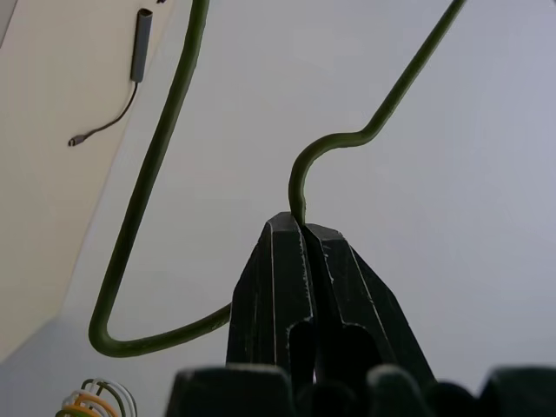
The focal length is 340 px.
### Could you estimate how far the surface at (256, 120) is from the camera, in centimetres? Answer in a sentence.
Seen from the camera, the surface at (256, 120) lies at a depth of 65.0 centimetres.

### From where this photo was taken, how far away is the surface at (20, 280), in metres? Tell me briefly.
The surface at (20, 280) is at a depth of 0.443 metres.

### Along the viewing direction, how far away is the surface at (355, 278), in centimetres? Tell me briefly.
The surface at (355, 278) sits 6.8 centimetres from the camera.

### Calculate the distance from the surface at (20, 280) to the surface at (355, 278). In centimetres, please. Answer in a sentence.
The vector from the surface at (20, 280) to the surface at (355, 278) has a length of 51.8 centimetres.

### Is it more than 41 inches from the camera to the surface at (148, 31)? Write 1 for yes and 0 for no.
0

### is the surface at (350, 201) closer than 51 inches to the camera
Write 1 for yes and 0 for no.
1

